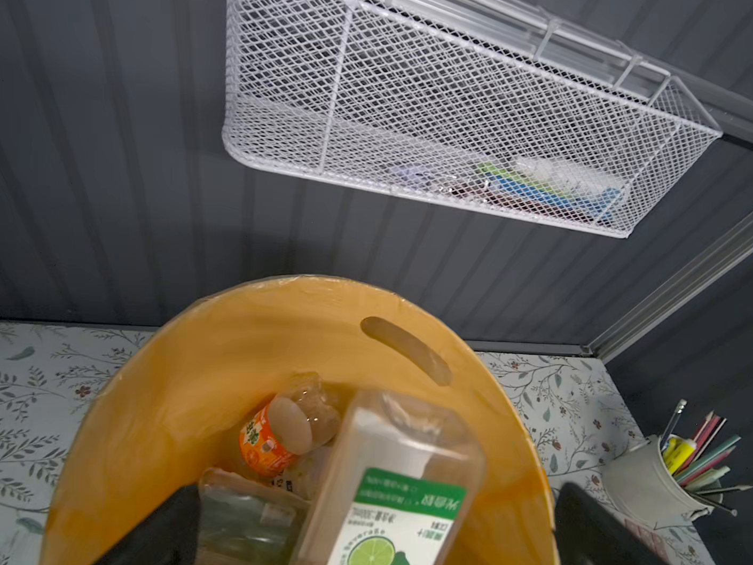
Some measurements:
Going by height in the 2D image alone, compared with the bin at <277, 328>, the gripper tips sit lower.
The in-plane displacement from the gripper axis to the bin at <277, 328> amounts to 8 cm to the left and 6 cm down.
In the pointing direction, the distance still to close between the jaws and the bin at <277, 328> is 19 cm.
